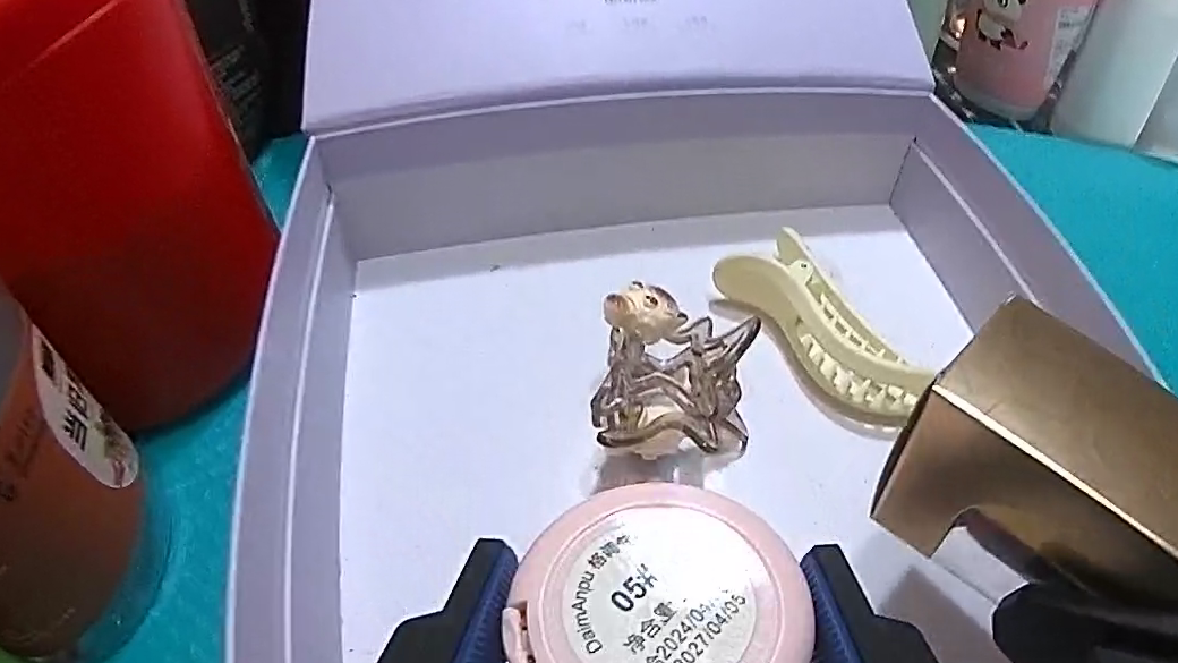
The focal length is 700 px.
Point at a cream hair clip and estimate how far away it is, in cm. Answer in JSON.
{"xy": [825, 341], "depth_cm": 20.5}
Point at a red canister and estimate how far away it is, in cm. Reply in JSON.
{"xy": [77, 154], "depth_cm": 12.2}
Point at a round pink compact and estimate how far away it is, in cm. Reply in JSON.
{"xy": [659, 634], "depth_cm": 9.8}
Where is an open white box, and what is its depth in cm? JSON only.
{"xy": [291, 336], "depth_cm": 15.9}
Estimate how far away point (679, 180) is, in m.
0.239
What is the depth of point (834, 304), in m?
0.210
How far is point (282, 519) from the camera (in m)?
0.134
